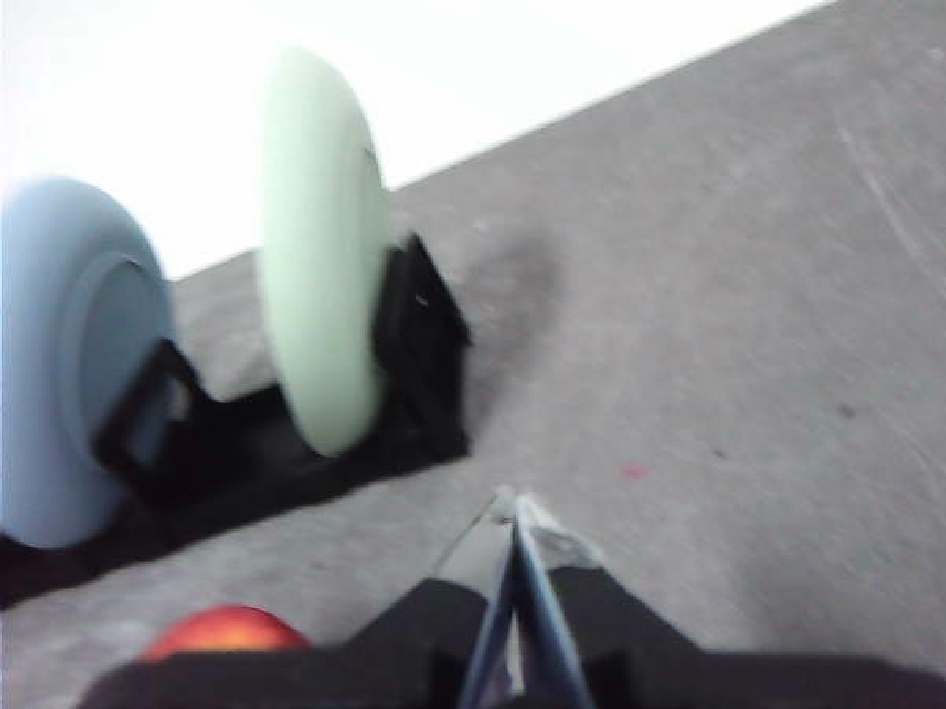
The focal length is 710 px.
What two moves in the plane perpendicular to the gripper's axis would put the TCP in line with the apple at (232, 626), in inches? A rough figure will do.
Left 4 in, down 4 in.
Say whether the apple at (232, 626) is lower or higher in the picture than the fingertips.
Lower.
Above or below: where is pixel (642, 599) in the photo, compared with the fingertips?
Below.
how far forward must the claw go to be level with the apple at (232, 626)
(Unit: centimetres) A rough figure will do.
About 8 cm.
